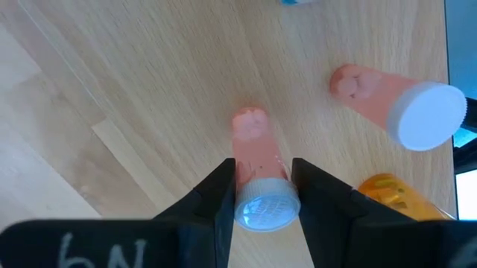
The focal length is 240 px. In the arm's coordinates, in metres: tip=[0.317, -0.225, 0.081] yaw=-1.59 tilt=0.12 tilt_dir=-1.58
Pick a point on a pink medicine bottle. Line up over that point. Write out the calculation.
Pink medicine bottle: at (257, 150)
Spot straight below the gripper: (261, 173)
Gap right in the picture ~ -0.001 m
Gap up in the picture ~ 0.011 m
Picture right, in the arm's axes = (cos(yaw), sin(yaw)) = (cos(-1.59), sin(-1.59)) = (-0.019, -1.000)
Picture up, in the arm's axes = (-sin(yaw), cos(yaw)) = (1.000, -0.019)
Move = gap right * picture right + gap up * picture up = -0.001 * (-0.019, -1.000) + 0.011 * (1.000, -0.019) = (0.011, 0.001) m
New position = tip + move = (0.317, -0.225) + (0.011, 0.001) = (0.328, -0.224) m
Distance to move = sqrt(0.011**2 + 0.001**2) = 0.011 m
Lined up before the move (within 0.02 m)? 0.011 < 0.02, so yes
